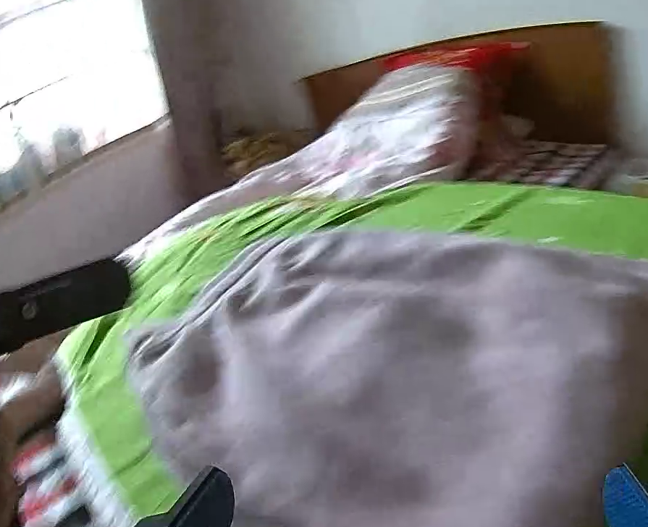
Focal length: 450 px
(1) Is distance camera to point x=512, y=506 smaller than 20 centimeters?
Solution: Yes
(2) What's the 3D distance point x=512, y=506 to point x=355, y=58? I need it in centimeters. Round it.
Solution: ~210 centimeters
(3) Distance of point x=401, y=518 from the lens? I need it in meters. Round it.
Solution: ~0.13 meters
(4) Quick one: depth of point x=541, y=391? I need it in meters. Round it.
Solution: ~0.16 meters
